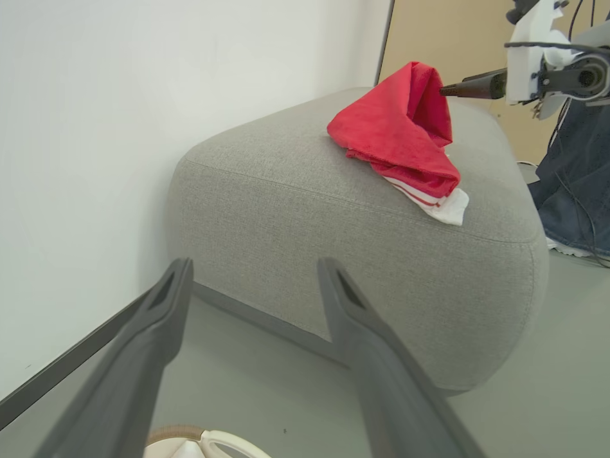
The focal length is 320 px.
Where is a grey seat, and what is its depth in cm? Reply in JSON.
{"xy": [365, 212], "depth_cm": 38.9}
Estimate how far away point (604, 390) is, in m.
0.509
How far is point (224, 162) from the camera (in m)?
0.486
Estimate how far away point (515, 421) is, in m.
0.475
